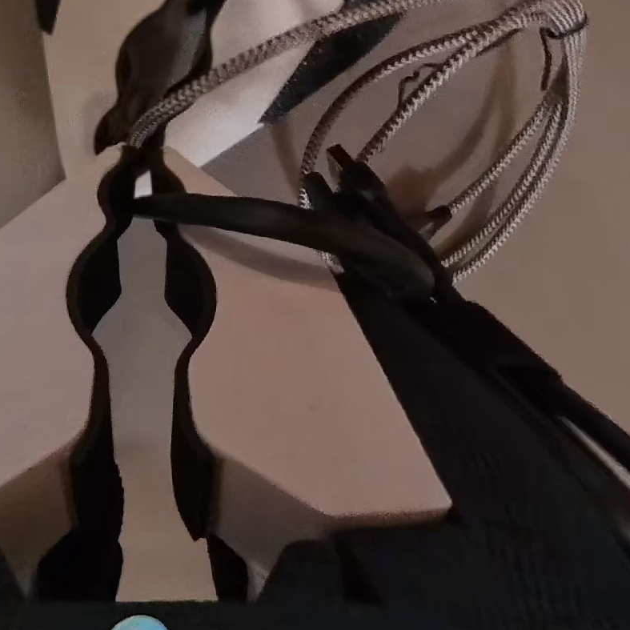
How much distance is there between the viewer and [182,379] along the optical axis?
0.263 feet

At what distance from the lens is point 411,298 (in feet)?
0.404

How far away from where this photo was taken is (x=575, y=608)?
6.9 centimetres

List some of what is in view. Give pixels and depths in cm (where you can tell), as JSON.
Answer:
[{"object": "braided coils", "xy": [525, 106], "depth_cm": 27.0}, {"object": "black cable", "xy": [292, 227]}]

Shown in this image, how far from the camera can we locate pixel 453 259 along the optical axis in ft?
0.865

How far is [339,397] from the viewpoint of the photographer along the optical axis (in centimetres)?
8.2

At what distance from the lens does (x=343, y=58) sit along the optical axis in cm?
16.1

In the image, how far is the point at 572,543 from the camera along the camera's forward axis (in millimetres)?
74
